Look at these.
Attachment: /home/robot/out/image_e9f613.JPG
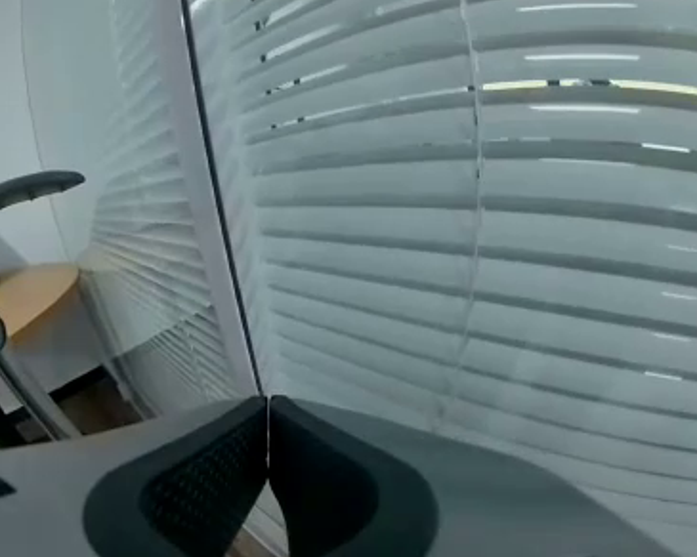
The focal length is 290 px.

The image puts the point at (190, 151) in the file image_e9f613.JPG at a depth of 17.8cm.
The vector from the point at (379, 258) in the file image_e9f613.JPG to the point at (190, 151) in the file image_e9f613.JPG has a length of 15.6cm.
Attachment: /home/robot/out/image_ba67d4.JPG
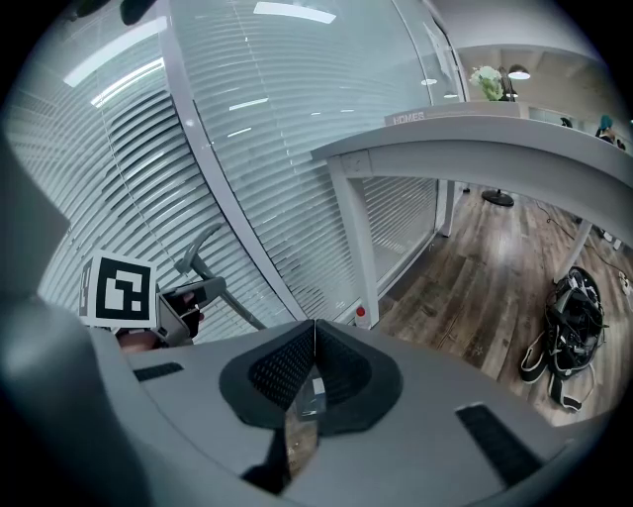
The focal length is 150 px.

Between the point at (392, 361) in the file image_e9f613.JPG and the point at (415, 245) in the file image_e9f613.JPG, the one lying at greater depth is the point at (392, 361) in the file image_e9f613.JPG.
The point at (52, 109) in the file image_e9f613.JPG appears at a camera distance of 35.4cm.
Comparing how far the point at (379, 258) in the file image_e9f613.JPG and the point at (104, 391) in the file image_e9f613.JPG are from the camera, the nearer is the point at (379, 258) in the file image_e9f613.JPG.
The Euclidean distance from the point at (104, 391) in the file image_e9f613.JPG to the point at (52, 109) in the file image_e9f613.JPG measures 116.4cm.
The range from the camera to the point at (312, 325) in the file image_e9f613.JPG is 19.7cm.
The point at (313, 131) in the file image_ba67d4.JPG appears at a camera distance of 29.9cm.
